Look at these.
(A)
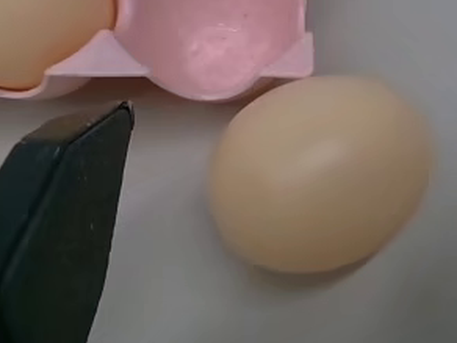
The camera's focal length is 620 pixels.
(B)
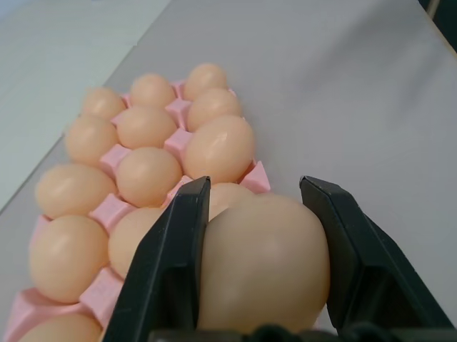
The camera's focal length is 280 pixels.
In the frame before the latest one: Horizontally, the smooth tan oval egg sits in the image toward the right.
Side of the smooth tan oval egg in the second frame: left.
